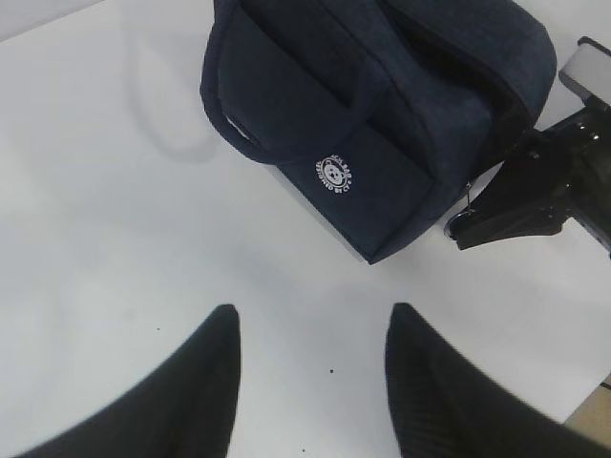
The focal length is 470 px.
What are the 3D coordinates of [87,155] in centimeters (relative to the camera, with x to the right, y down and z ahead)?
(-19.3, -5.2, 41.8)

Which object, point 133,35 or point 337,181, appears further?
point 133,35

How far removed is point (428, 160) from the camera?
28.0 centimetres

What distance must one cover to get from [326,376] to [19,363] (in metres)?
0.223

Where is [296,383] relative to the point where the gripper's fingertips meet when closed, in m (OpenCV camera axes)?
(-0.010, 0.092, 0.234)

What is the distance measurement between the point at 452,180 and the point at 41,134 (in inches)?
13.99

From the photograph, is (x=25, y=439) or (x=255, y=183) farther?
(x=255, y=183)

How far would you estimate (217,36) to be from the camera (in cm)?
28.6

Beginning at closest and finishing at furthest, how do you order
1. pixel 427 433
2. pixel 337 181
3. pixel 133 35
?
pixel 427 433 → pixel 337 181 → pixel 133 35

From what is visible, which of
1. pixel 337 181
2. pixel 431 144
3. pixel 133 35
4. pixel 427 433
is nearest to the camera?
pixel 427 433

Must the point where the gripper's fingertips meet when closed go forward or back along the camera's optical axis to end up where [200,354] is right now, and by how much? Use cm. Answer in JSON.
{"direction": "back", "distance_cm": 3.0}

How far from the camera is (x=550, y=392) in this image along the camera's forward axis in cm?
37.0

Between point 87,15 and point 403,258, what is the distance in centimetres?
39.8

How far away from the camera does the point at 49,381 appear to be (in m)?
0.339

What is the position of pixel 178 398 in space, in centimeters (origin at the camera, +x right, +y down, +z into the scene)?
(-2.0, 3.0, 7.6)

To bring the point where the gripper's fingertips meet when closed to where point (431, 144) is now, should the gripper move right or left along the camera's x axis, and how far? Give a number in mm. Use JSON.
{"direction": "right", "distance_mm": 68}

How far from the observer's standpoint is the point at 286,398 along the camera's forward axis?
349mm

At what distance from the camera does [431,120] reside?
251mm

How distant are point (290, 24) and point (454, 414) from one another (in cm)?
25.5

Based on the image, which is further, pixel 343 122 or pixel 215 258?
pixel 215 258

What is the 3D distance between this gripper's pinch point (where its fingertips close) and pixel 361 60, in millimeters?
176

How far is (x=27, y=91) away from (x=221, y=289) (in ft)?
0.870

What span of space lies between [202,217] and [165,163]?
0.208 ft

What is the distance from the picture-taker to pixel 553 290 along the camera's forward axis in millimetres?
407

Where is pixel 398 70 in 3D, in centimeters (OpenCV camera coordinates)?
(4.8, -7.4, 24.3)

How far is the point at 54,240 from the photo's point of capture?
38.3 cm

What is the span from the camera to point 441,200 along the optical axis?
31.0cm
